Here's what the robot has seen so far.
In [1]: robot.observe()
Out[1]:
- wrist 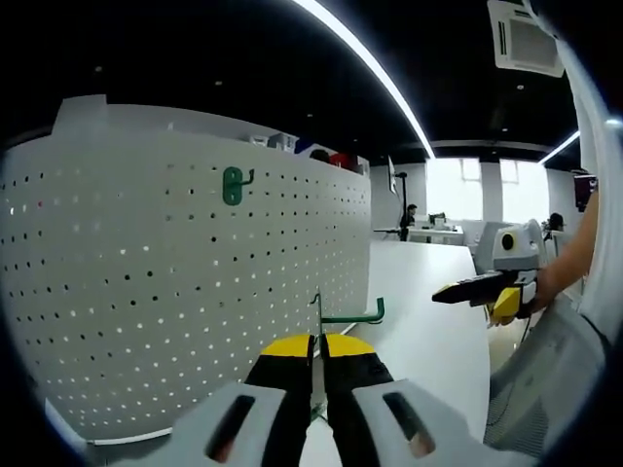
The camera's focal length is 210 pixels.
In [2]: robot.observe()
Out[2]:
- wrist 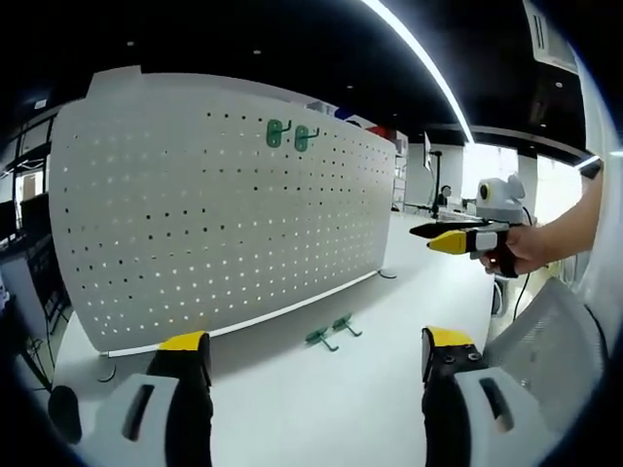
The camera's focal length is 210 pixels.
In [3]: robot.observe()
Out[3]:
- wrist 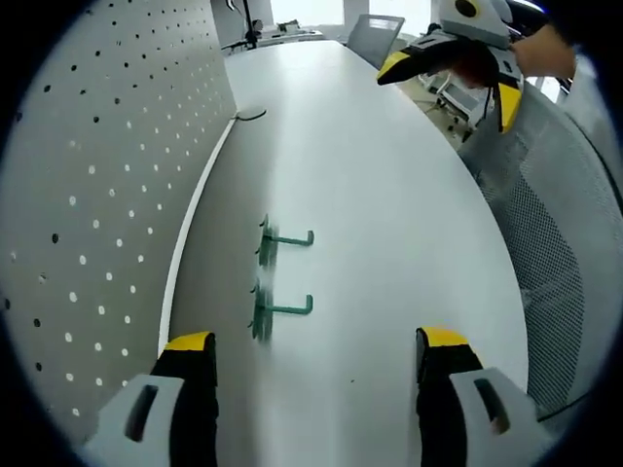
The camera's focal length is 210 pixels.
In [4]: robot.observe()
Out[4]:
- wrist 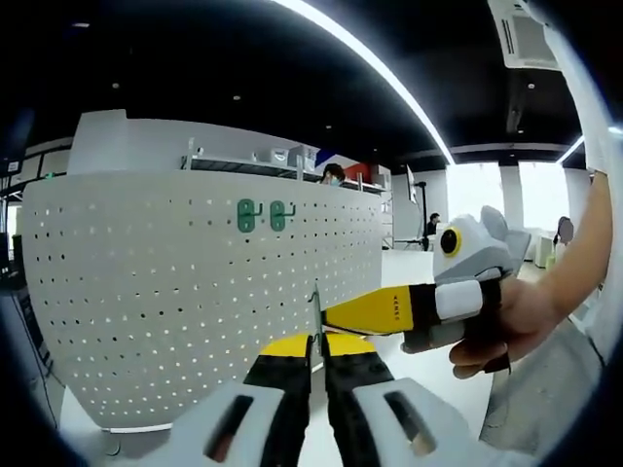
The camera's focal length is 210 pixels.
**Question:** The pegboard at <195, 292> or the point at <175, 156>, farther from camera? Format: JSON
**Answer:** {"answer": "point at <175, 156>"}

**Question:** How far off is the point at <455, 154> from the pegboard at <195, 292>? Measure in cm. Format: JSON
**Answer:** {"answer_cm": 584}

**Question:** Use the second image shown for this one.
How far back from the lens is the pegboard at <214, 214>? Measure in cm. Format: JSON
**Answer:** {"answer_cm": 25}

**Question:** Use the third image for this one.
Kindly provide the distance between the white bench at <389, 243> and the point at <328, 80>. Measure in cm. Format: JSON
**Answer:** {"answer_cm": 45}

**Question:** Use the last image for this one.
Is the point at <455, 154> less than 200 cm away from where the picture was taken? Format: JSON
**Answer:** {"answer": false}

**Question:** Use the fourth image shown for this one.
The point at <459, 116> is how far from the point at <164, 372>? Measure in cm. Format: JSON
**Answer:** {"answer_cm": 444}

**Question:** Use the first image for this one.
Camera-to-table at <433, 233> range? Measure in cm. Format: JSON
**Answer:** {"answer_cm": 299}

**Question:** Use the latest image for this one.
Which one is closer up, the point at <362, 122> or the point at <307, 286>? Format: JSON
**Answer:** {"answer": "point at <307, 286>"}

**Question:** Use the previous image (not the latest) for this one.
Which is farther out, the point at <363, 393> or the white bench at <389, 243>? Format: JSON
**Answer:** {"answer": "white bench at <389, 243>"}

